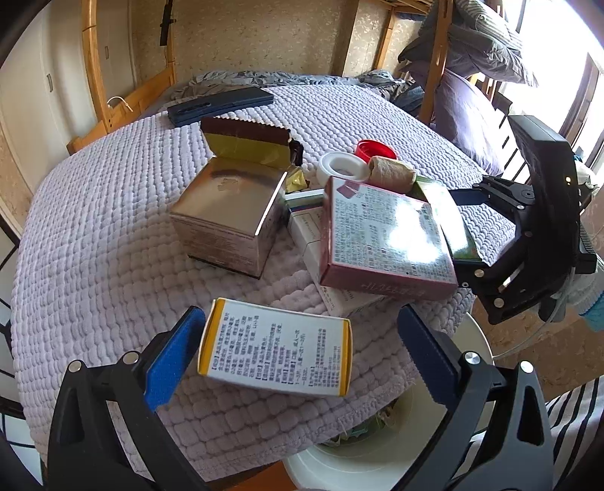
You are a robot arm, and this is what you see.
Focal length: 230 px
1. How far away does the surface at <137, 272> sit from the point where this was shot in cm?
About 13.6 cm
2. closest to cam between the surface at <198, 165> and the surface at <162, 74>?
The surface at <198, 165>
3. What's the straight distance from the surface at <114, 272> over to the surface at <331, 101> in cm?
About 41.1 cm
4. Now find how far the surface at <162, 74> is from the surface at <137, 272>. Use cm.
About 212.9 cm
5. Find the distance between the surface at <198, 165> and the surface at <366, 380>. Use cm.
About 23.3 cm
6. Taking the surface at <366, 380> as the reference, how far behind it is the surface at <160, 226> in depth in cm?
About 4.4 cm
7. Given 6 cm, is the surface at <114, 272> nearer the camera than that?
Nope
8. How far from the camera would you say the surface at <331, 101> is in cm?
About 35.8 cm
